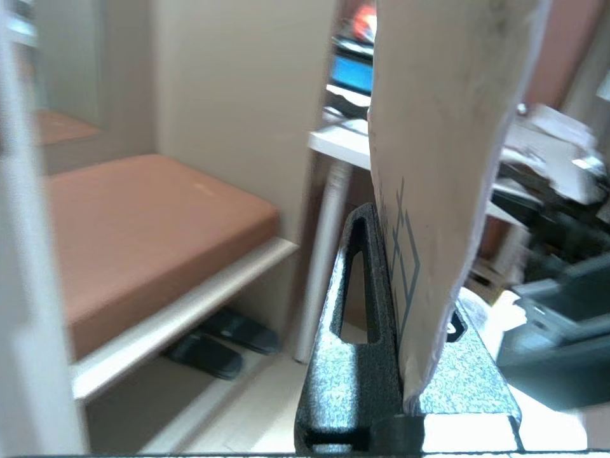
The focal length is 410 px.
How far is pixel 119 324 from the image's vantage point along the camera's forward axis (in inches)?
27.84

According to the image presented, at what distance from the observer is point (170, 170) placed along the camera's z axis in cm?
112.7

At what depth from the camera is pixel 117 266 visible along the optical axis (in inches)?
29.17

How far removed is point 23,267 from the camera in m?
0.372

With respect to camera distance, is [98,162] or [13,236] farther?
[98,162]

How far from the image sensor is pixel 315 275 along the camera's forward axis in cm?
112.1

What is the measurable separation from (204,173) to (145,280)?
0.484 metres

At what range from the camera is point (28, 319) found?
0.395m

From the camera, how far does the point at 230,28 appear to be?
0.968 meters

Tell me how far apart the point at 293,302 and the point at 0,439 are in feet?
2.732

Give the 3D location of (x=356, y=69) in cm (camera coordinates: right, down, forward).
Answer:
(15.9, -48.3, 125.0)

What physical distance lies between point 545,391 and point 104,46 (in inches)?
43.37

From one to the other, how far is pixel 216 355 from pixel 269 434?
249 millimetres

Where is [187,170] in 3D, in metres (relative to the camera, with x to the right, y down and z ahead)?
(-0.314, -0.158, 1.155)

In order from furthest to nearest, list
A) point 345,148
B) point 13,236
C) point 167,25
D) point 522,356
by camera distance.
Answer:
point 167,25 > point 345,148 > point 13,236 > point 522,356

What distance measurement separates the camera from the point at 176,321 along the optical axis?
2.556 ft

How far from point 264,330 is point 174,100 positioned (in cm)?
69.1

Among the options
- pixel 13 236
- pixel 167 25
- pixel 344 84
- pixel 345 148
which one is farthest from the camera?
pixel 344 84

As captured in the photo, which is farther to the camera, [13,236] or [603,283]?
[13,236]

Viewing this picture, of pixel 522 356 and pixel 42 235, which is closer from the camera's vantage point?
pixel 522 356

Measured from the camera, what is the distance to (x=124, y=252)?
0.781 m

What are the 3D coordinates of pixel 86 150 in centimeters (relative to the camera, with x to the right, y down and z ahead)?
(-52.5, -18.9, 105.0)

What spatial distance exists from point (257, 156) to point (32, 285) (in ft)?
2.354
